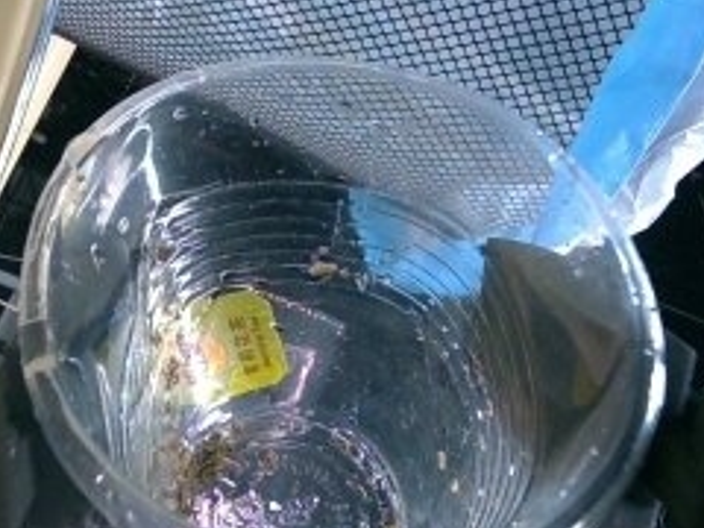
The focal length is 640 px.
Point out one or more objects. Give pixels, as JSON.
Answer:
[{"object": "clear cup", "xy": [341, 330]}]

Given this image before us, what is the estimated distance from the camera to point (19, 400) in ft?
0.233

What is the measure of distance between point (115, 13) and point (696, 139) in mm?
179

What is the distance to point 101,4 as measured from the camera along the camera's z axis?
0.208 m

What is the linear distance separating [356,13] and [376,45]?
0.037 feet

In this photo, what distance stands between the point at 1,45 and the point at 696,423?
113 millimetres

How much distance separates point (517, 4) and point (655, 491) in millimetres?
131

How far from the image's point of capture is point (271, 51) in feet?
0.666

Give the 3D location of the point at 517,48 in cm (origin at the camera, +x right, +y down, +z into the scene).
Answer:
(4.4, -5.9, 17.8)

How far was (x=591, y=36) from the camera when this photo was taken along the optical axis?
17.3 centimetres

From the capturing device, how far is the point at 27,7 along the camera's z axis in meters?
0.100

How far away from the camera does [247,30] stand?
0.199 metres

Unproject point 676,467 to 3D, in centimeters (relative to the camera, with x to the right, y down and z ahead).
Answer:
(3.5, 2.2, 7.7)

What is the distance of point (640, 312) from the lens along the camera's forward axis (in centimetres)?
8.6

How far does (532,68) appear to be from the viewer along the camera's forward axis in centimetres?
18.2
